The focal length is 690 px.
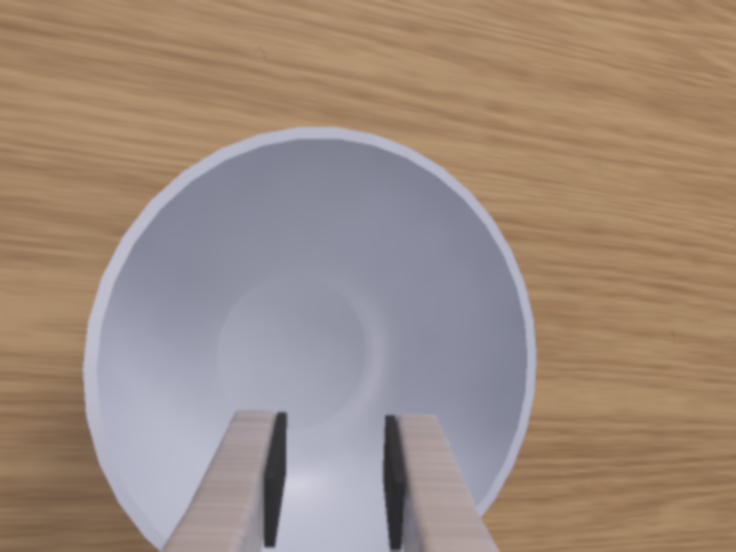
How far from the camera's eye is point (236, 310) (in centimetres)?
21.7

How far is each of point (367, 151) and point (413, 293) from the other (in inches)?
2.23

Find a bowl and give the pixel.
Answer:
(307,328)

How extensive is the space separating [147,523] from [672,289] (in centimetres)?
22.4

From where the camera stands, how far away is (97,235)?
0.675 ft

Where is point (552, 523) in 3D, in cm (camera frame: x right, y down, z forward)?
(7.0, 9.3, 26.3)

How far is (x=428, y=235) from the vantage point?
8.68 inches

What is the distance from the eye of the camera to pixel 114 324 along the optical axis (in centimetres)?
17.6

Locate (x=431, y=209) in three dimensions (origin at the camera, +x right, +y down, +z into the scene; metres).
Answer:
(0.020, -0.021, 0.213)

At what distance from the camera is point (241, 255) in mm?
216

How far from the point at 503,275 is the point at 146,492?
4.65 inches

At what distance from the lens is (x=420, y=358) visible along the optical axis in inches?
9.17

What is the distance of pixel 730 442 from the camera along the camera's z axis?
0.980 feet

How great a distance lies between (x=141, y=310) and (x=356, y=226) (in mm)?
73

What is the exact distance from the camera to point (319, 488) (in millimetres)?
217
